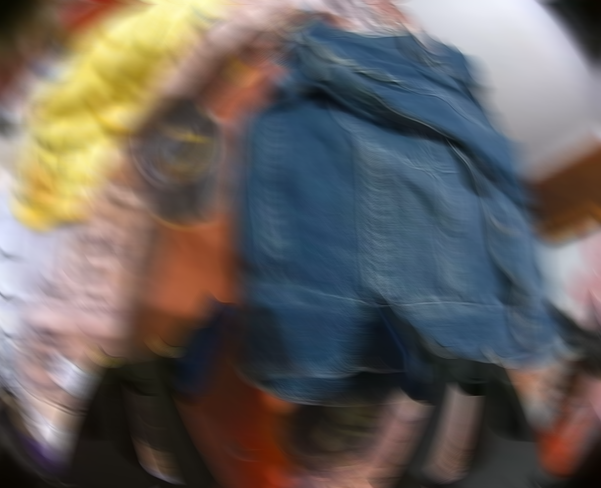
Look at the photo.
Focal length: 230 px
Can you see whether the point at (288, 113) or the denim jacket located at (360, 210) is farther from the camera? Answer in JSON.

{"value": "point at (288, 113)"}

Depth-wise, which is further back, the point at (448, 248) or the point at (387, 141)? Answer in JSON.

{"value": "point at (387, 141)"}

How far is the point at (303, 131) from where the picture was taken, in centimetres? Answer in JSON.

{"value_cm": 15.6}

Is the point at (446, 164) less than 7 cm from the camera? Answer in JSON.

{"value": false}

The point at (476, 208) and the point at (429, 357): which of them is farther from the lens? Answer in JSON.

{"value": "point at (476, 208)"}

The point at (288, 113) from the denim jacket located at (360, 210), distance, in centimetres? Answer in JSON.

{"value_cm": 9.8}

